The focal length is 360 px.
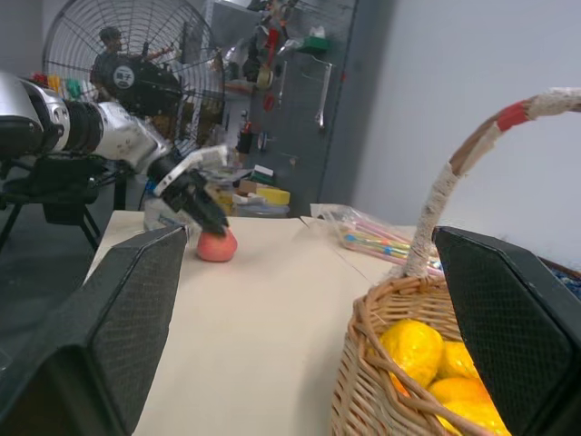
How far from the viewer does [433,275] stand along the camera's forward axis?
30.8cm

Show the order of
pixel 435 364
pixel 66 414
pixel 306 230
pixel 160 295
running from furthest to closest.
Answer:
pixel 306 230 → pixel 435 364 → pixel 160 295 → pixel 66 414

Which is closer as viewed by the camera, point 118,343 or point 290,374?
point 118,343

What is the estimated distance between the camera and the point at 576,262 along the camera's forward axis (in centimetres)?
66.8

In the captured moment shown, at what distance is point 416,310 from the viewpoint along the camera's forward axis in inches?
12.22

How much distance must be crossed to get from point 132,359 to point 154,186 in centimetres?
43.7

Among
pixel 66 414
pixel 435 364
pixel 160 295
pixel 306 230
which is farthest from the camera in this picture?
pixel 306 230

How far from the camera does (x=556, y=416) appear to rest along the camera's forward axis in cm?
5.8

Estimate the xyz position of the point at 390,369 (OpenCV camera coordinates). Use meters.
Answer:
(0.056, 0.082, 0.188)

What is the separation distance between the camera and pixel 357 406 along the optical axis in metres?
0.210

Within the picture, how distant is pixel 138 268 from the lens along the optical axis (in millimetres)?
70

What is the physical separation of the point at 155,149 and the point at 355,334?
1.119 feet

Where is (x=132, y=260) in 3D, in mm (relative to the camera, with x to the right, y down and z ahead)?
(-30, 9, 70)

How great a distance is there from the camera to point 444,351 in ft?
0.947

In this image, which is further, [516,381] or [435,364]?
[435,364]

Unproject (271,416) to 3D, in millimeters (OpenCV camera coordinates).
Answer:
(-11, 156, 275)

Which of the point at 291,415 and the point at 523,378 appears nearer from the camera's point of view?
the point at 523,378

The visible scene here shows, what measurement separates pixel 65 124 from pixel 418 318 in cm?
38.6

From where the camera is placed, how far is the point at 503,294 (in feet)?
0.230

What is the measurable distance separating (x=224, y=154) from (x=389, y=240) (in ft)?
1.236

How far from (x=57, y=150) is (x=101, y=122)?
0.056m

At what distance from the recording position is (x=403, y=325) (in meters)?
0.291
